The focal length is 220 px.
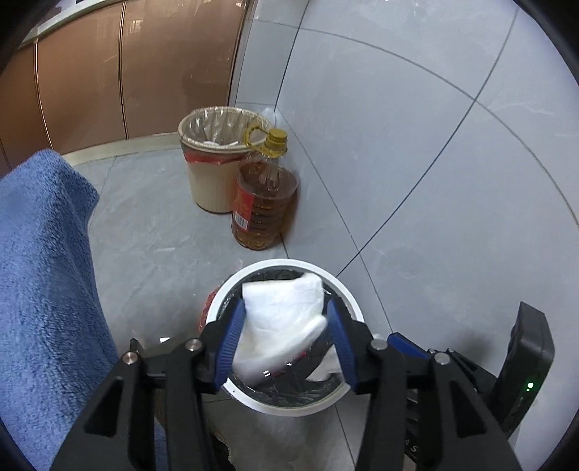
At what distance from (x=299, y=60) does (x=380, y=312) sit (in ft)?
2.138

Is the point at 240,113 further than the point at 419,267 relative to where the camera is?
Yes

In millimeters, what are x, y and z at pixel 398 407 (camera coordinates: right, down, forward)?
(33, 48, 46)

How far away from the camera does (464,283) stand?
18.6 cm

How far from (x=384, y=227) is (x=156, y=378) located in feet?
1.062

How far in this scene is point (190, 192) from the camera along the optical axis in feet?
2.428

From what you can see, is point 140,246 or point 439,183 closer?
point 439,183

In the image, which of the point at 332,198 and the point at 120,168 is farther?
the point at 120,168

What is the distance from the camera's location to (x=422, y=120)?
0.207 meters

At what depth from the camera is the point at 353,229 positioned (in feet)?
1.256

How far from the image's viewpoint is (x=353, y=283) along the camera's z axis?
39.4cm

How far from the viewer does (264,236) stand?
63.2 centimetres

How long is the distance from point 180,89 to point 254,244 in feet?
2.218

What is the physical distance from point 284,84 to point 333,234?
52.0cm

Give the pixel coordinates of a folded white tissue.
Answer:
(282, 319)

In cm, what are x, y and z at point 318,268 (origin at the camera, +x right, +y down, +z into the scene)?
(5.4, 4.2, 37.2)

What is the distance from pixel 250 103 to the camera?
2.093 feet

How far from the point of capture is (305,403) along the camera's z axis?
0.837 ft
